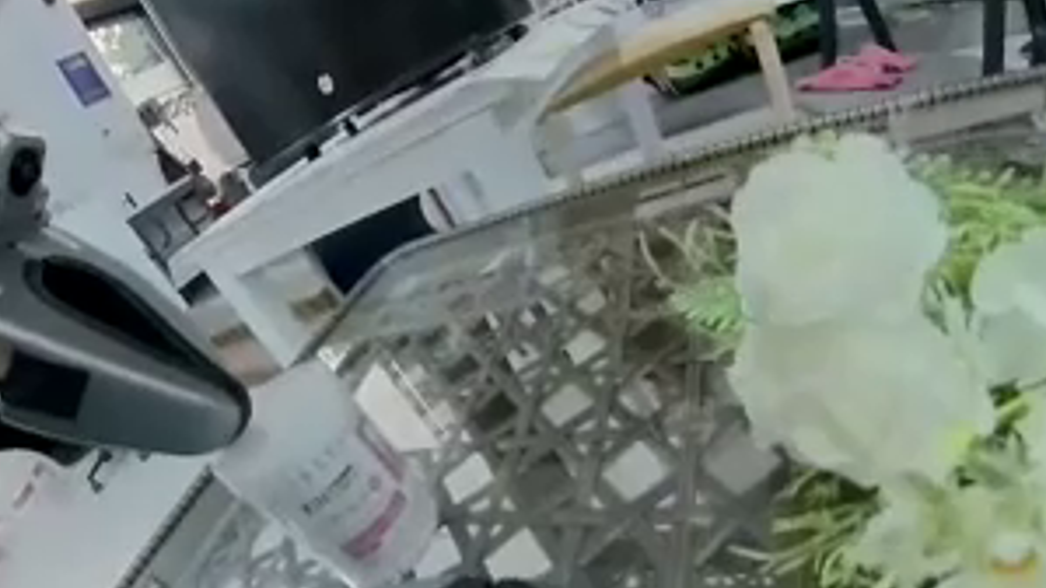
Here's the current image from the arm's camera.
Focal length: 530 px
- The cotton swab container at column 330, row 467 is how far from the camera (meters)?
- 0.180 m
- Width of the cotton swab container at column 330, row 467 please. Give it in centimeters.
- 5.4 cm
